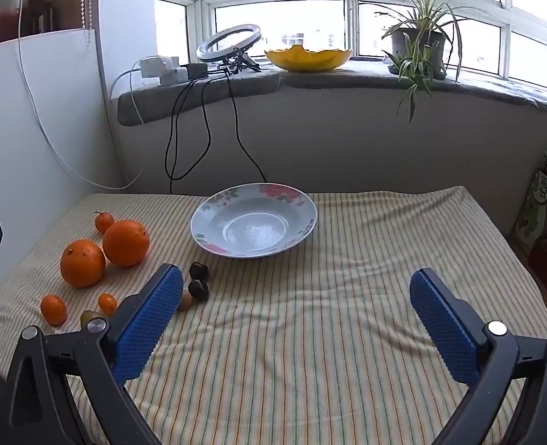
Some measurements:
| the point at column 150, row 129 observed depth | 59 centimeters |
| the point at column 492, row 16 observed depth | 76 centimeters |
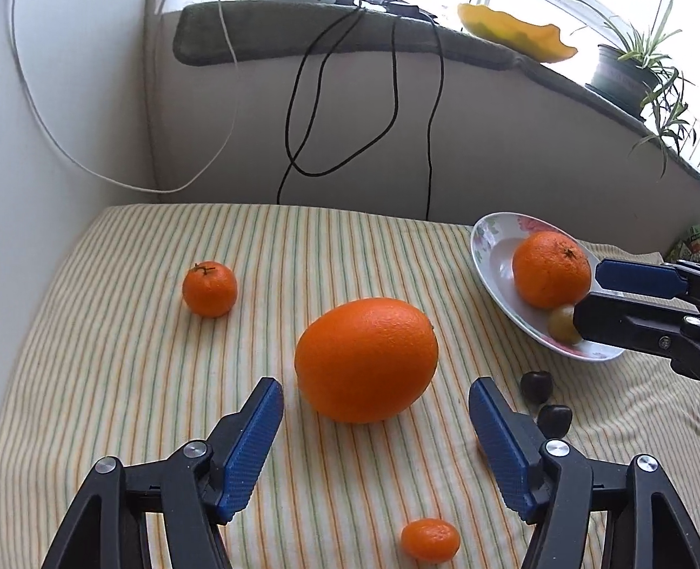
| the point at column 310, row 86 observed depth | 35 centimeters |
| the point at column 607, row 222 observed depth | 53 centimeters |
